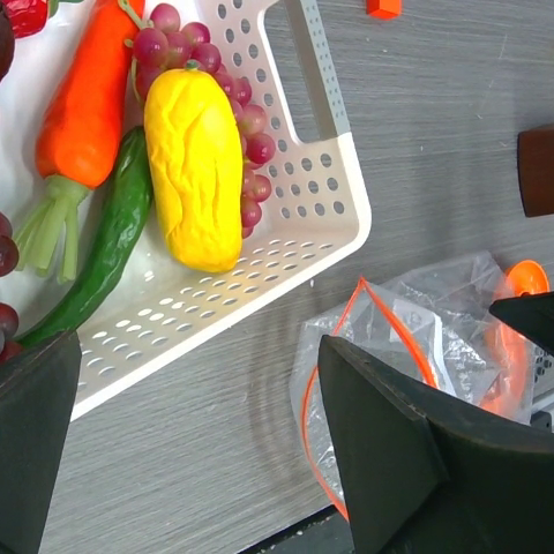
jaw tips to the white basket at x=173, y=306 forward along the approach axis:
3.6 inches
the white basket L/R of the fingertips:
left
